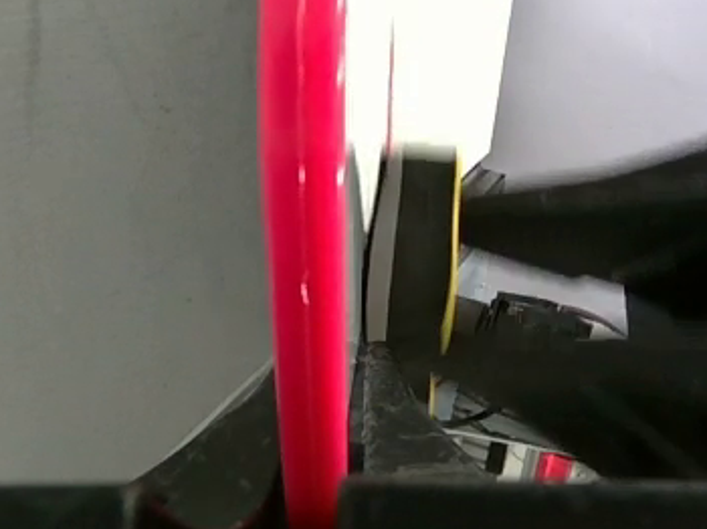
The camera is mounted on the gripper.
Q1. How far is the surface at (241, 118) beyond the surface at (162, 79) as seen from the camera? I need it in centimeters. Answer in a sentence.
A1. The depth gap between the surface at (162, 79) and the farther surface at (241, 118) is 5.6 centimeters.

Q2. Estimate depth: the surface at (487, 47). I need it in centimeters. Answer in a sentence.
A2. Along the camera's viewing axis, the surface at (487, 47) is 71.6 centimeters out.

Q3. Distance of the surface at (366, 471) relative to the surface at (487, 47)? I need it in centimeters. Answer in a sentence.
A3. distance from the surface at (487, 47) to the surface at (366, 471) is roughly 67.9 centimeters

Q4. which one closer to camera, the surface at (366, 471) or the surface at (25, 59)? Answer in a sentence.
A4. Of the surface at (25, 59) and the surface at (366, 471), the one nearer the lens is the surface at (366, 471).

